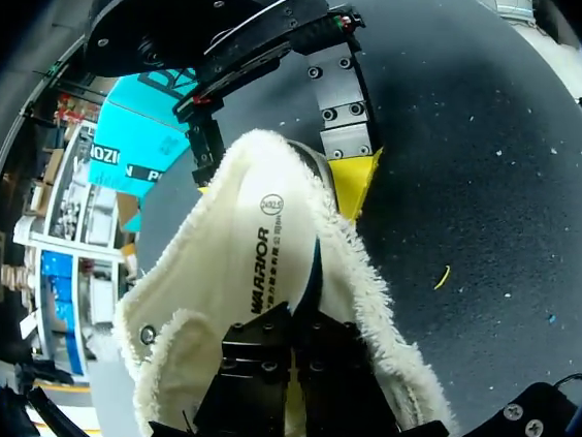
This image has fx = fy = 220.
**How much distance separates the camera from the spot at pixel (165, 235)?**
around 28 centimetres

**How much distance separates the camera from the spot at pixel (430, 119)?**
around 10 centimetres

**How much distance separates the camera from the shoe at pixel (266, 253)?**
around 12 centimetres

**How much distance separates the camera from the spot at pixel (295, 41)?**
around 7 centimetres

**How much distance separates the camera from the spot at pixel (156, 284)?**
around 8 centimetres

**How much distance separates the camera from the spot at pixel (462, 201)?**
around 8 centimetres

